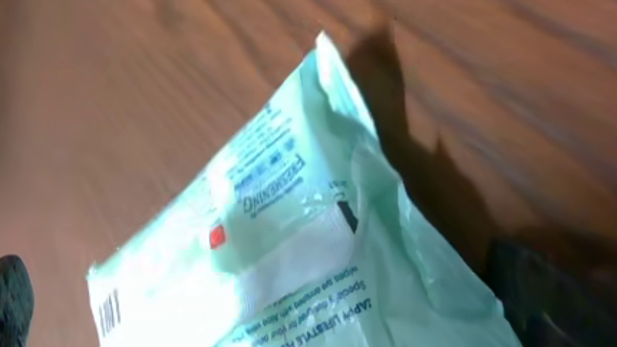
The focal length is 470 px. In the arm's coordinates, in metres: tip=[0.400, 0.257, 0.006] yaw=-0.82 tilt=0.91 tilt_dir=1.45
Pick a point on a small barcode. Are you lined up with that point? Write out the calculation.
Small barcode: pixel (108, 327)
Spot straight below the gripper: (328, 274)
Offset right in the picture ≈ -0.083 m
Offset up in the picture ≈ -0.023 m
Picture right, in the arm's axes = (cos(yaw), sin(yaw)) = (cos(-0.82), sin(-0.82)) = (0.682, -0.731)
Picture up, in the arm's axes = (-sin(yaw), cos(yaw)) = (0.731, 0.682)
Move = offset right × picture right + offset up × picture up = -0.083 × (0.682, -0.731) + (-0.023) × (0.731, 0.682) = (-0.073, 0.045) m
Goal = tip + move = (0.400, 0.257) + (-0.073, 0.045) = (0.327, 0.302) m
Length of the move = √((-0.073)² + 0.045²) = 0.086 m
Lined up (within 0.02 m)? 0.086 ≥ 0.02, so no
